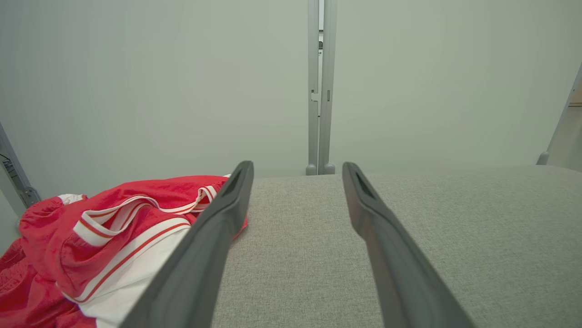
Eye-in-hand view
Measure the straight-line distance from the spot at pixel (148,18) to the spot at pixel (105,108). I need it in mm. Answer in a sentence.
Going straight from the spot at pixel (148,18) to the spot at pixel (105,108) covers 301 mm.
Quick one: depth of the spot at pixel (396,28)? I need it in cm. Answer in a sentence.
The depth of the spot at pixel (396,28) is 65.4 cm.
